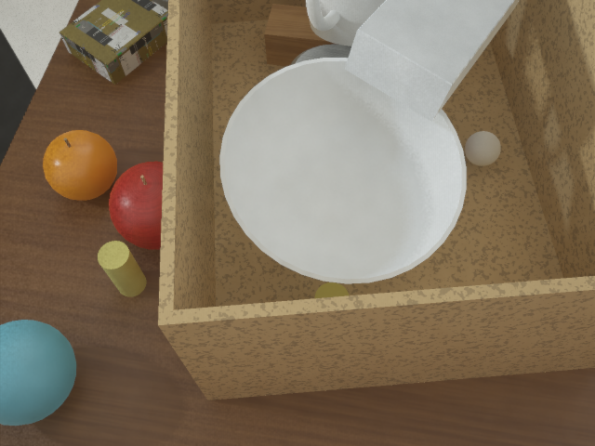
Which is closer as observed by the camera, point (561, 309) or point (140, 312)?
point (561, 309)

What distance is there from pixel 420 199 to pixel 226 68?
28.4 centimetres

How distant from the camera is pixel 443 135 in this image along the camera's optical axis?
42.8 centimetres

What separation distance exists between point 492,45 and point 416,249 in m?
0.319

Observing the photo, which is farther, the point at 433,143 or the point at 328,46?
the point at 328,46

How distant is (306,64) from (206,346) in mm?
208

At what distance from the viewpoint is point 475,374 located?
0.459 metres

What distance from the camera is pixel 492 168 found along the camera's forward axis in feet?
1.818

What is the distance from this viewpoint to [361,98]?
448 millimetres

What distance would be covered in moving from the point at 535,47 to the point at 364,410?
332 mm

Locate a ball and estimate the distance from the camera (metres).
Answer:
(33, 371), 0.410 metres

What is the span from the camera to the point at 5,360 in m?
0.406

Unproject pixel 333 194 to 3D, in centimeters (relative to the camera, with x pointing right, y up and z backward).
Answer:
(2.5, 2.0, -43.1)

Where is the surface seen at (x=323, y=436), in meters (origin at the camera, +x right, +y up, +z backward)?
(0.019, -0.156, -0.449)

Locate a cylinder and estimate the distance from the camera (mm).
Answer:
[122, 268], 461 mm

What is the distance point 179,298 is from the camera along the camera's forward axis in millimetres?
339

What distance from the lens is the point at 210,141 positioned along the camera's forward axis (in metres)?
0.552

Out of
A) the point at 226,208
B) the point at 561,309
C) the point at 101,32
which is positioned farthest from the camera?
the point at 101,32

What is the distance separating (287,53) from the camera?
1.974ft
